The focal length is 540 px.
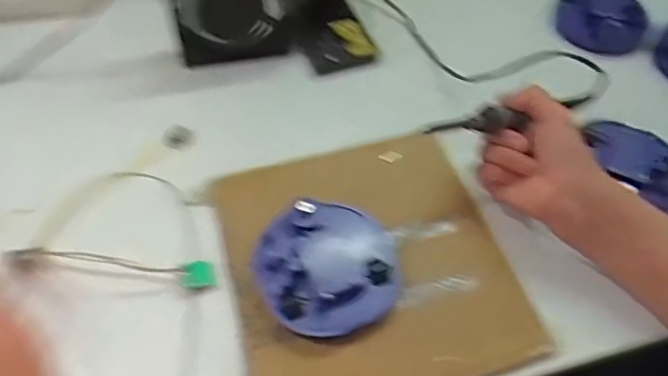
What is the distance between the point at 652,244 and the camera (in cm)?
39.9

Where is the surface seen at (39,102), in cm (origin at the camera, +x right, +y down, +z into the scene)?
(-28.1, -8.2, 51.7)

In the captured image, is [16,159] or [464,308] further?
[16,159]

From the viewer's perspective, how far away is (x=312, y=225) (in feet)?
1.376

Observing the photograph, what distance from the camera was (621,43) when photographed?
61.3 centimetres

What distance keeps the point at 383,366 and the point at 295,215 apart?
130mm

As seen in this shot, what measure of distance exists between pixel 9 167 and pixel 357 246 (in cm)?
34.0

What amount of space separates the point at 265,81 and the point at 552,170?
288mm

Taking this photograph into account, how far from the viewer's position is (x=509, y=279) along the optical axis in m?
0.432

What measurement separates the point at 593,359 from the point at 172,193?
0.364 metres

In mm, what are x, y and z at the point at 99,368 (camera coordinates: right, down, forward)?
(-166, 128, 383)

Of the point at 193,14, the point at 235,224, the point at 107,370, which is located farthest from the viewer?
the point at 193,14

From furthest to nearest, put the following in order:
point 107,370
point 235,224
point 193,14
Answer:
point 193,14
point 235,224
point 107,370

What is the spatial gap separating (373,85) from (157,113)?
0.217 m

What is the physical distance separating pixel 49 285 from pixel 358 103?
32.8cm

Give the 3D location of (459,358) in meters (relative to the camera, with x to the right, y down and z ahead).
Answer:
(0.092, 0.124, 0.395)

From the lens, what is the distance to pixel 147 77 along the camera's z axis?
52.9cm

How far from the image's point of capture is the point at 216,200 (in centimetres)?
47.6

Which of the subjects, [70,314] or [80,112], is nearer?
[70,314]

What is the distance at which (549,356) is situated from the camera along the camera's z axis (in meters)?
0.402

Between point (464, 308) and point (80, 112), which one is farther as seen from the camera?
point (80, 112)

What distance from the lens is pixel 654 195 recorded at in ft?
1.550

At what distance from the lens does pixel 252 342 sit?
1.288ft
